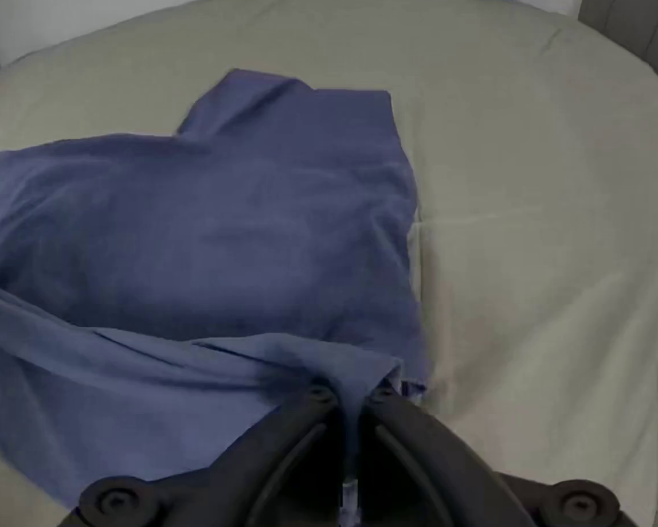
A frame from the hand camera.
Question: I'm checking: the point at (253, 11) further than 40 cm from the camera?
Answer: Yes.

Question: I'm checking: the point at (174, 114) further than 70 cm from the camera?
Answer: No.

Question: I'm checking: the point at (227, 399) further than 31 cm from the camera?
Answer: No.

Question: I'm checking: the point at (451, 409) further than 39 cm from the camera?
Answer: No.

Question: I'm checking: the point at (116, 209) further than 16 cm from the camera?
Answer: Yes.

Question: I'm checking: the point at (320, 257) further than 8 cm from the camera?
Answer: Yes.

